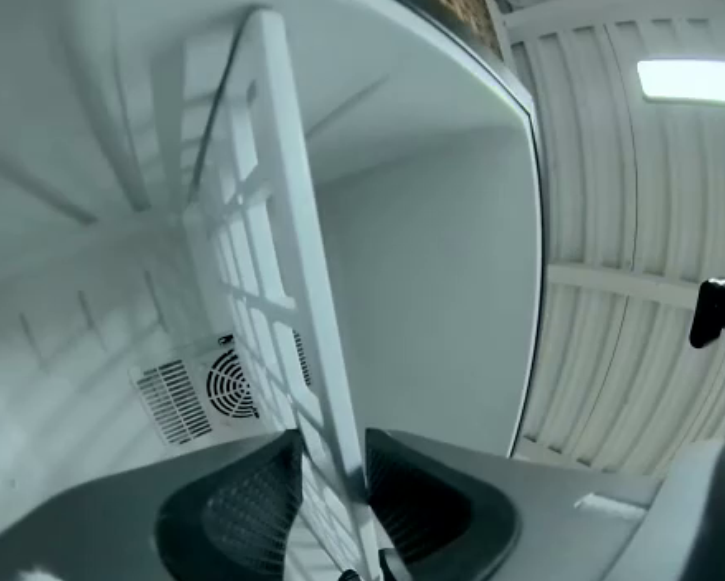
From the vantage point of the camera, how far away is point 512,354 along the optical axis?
0.17 metres

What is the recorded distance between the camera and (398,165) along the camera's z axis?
0.18 m

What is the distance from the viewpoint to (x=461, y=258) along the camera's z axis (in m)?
0.17

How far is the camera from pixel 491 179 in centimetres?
14.2

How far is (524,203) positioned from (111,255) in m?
0.30

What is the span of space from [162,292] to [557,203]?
1.99 meters

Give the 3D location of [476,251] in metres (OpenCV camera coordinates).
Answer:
(0.079, -0.027, 0.165)

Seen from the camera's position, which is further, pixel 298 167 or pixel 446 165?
pixel 446 165

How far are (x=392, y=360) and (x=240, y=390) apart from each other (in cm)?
15.8

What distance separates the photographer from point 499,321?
16.7cm

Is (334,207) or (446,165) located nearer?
(446,165)

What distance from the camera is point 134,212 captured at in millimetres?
147

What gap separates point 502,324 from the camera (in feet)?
0.54

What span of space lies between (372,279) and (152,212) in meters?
0.20

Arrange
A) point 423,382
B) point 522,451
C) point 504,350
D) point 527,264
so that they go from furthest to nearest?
point 522,451 → point 423,382 → point 504,350 → point 527,264

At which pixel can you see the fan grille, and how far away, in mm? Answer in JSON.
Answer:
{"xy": [215, 383], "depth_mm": 201}

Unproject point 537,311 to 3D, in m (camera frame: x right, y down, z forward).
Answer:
(0.119, 0.013, 0.152)

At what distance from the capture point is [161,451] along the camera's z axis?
0.555ft
